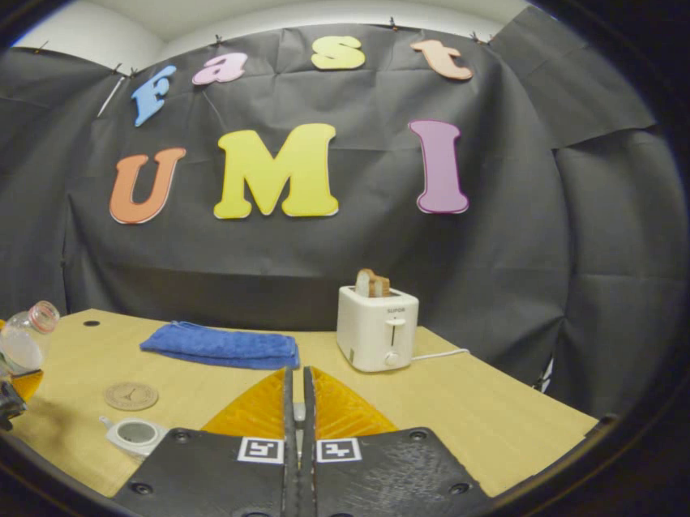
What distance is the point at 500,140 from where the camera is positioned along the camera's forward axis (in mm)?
617

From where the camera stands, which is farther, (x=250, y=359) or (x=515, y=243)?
(x=515, y=243)

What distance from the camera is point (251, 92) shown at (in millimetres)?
677

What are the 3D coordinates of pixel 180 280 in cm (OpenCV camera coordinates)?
(-47.0, 7.7, 63.6)

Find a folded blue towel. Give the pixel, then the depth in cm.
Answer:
(221, 344), 49.6 cm

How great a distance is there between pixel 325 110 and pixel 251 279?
2.019 feet

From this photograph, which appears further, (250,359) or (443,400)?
(250,359)

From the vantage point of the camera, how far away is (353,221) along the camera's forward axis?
66.4 cm

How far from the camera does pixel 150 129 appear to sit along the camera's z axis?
26.20 inches

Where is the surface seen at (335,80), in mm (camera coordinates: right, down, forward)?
(-1, -674, 680)

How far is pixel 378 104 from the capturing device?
0.671 metres

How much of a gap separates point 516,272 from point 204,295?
2.948 feet

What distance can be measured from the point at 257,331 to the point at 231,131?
2.314 ft

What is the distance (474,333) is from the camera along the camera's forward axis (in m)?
0.667

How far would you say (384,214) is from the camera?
2.161ft

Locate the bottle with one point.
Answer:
(23, 337)

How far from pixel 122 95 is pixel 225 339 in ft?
4.502

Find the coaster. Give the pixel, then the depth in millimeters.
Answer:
(132, 395), 244 millimeters

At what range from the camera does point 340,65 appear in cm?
67.9

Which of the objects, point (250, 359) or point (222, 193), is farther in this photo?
point (222, 193)

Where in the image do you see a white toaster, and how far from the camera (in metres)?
(378, 337), 0.454 metres

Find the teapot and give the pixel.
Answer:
(137,435)
